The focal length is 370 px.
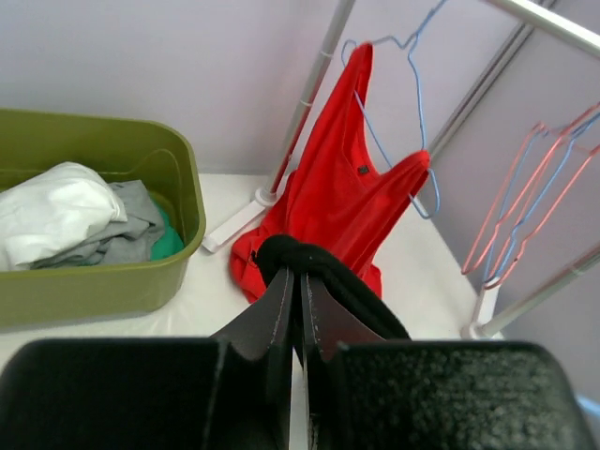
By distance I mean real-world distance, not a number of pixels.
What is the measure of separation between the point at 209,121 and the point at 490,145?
2.083 feet

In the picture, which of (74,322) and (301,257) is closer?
(301,257)

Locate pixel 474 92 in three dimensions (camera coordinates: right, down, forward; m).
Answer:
(0.405, -0.325, 0.856)

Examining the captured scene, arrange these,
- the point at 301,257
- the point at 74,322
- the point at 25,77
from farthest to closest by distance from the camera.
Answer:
the point at 25,77, the point at 74,322, the point at 301,257

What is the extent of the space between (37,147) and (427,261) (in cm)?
77.2

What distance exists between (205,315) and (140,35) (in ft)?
1.474

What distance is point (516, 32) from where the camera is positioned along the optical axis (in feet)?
2.483

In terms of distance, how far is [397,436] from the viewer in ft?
0.096

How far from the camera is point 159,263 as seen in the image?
1.411 feet

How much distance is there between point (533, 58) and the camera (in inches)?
29.51

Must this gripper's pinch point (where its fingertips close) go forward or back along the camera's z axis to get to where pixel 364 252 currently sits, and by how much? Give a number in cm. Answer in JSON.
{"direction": "forward", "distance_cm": 37.6}

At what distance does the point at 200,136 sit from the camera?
2.440ft

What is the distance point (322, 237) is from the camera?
613 millimetres

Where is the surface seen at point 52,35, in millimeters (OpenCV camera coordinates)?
(-365, -285, 530)

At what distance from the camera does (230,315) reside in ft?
1.966

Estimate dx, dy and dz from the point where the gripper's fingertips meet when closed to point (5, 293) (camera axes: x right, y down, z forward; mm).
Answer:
(-323, 52, 248)

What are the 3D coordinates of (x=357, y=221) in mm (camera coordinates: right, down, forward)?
(78, -13, 519)

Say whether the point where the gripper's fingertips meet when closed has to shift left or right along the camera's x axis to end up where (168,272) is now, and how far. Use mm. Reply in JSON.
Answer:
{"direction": "left", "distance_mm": 167}

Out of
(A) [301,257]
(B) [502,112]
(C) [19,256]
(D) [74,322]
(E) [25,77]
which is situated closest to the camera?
(A) [301,257]

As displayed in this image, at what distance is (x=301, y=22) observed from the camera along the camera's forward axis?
623 mm

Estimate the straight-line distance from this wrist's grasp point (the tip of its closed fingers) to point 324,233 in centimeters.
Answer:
46.0

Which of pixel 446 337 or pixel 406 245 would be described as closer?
pixel 446 337

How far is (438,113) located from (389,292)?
1.525 feet

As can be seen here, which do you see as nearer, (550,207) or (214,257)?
(214,257)

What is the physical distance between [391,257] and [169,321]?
47.7 cm

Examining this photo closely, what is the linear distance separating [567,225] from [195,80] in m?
0.754

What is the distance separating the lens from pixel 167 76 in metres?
0.627
